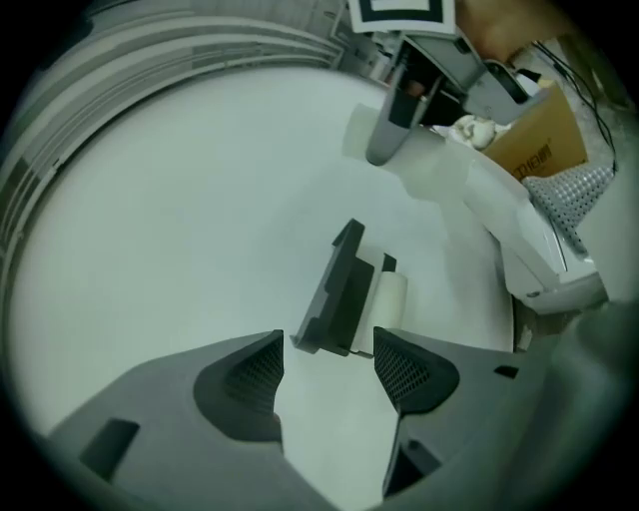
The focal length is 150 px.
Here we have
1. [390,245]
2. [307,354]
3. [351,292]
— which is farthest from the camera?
[390,245]

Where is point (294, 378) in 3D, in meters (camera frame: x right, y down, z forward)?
(-0.040, 0.179, 0.179)

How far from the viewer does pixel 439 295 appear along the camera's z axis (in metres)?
0.31

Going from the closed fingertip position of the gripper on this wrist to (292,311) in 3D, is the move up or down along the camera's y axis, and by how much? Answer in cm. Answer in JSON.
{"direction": "down", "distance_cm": 3.1}

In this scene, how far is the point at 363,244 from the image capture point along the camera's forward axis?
29.0cm

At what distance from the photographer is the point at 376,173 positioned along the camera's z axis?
0.38 metres

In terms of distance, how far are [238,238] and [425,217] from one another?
0.45m

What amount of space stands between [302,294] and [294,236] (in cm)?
9.8

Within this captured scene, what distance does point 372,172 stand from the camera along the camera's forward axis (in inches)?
14.73

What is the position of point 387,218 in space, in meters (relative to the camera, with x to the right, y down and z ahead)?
(0.153, -0.086, 0.328)

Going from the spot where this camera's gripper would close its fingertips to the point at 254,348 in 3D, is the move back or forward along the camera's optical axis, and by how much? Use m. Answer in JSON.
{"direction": "back", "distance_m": 0.050}

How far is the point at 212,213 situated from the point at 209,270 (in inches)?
3.99

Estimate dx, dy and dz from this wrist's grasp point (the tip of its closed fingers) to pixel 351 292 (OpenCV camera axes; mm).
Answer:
(42, 10, 134)

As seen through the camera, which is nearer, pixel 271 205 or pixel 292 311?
pixel 292 311

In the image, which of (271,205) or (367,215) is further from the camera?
(367,215)

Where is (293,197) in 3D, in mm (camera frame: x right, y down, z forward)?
(-55, -111, 274)

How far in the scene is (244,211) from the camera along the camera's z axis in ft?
0.78

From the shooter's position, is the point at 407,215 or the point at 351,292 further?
the point at 407,215

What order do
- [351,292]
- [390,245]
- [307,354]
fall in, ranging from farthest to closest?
[390,245] > [351,292] > [307,354]

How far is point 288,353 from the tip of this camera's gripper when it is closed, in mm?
134

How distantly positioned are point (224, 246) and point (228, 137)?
0.30 meters

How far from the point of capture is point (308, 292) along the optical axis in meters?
0.23

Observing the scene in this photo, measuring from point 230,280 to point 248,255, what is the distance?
1.81 inches

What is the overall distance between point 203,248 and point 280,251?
123 mm

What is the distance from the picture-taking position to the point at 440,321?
283 millimetres

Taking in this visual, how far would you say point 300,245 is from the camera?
9.81 inches

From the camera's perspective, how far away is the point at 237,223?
0.746ft
